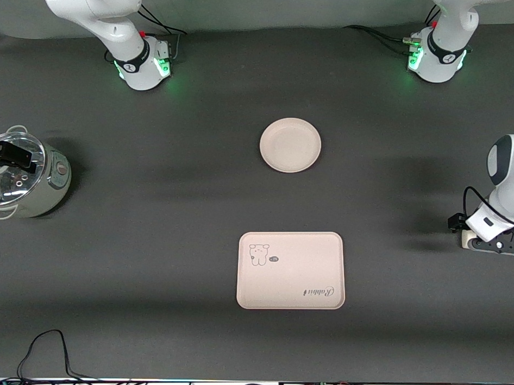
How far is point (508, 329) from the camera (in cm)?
94.2
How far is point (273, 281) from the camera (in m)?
1.017
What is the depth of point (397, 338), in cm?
95.1
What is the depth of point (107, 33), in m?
1.040
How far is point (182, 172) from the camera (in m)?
1.150
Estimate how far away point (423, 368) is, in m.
0.923
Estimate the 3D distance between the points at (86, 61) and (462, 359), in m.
1.566
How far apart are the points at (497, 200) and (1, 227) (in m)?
1.383
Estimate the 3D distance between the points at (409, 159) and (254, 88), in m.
0.575
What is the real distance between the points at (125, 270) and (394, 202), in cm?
83.1
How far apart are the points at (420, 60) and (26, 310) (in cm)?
144.2
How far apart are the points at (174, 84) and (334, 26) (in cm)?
63.0
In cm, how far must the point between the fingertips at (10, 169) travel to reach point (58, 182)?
41.0
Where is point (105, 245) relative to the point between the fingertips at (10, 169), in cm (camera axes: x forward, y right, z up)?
37.3, 0.2, -21.1
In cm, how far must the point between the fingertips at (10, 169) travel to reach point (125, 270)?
44.6
